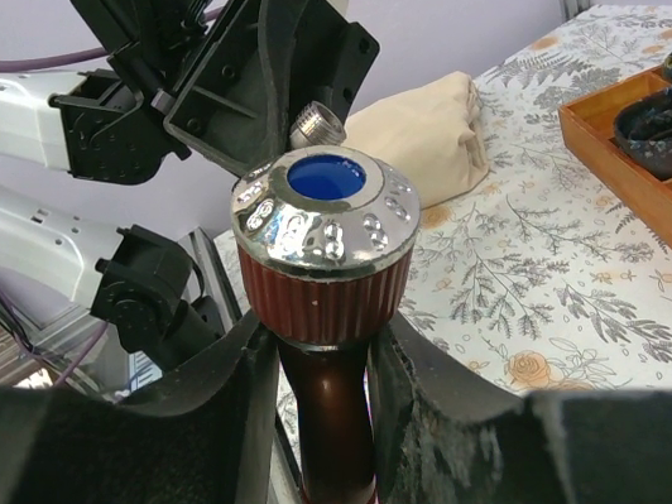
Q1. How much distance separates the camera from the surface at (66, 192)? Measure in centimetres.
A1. 67.7 centimetres

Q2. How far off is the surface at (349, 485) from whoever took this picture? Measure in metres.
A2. 0.116 metres

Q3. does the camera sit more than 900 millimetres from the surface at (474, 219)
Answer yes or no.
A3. No

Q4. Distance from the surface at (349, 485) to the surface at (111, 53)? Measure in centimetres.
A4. 27.5 centimetres

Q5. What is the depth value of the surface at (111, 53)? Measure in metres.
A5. 0.284 metres

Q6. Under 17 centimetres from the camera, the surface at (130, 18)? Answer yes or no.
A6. No

